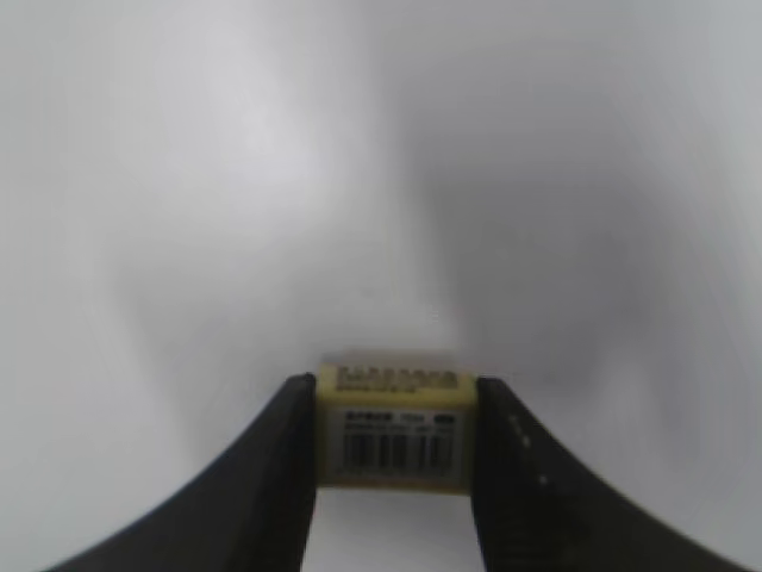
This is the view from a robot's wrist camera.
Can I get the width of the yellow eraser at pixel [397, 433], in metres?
I'd say 0.029 metres.

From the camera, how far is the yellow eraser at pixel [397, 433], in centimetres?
Looks like 10.9 centimetres.

